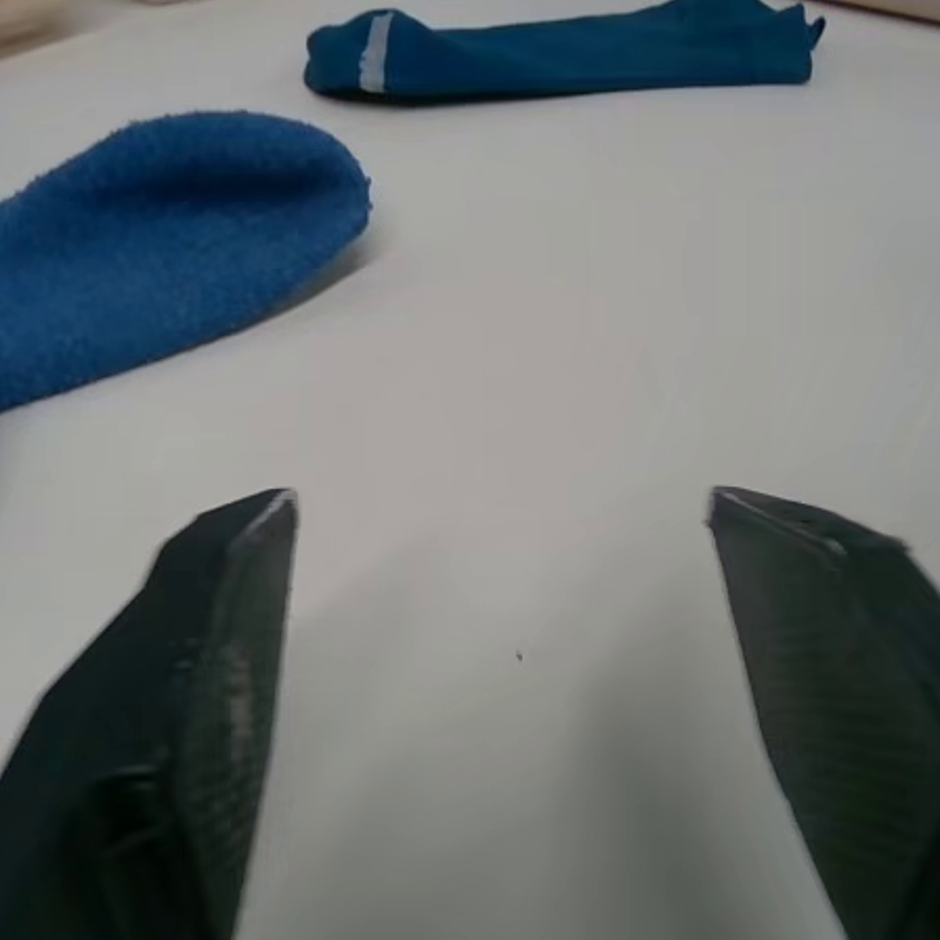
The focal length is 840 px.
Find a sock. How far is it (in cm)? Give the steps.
Location: (714, 36)
Endpoints: (310, 55), (823, 28)
Size in the image = √((823 - 310)² + (55 - 28)²) = 514 px
True size ≈ 20.9 cm
Distance from the camera = focal length × true size / size in the image = 840 × 20.9 / 514 = 34.2 cm
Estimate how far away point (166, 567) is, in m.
0.073
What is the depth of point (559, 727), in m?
0.116
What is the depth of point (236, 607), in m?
0.070
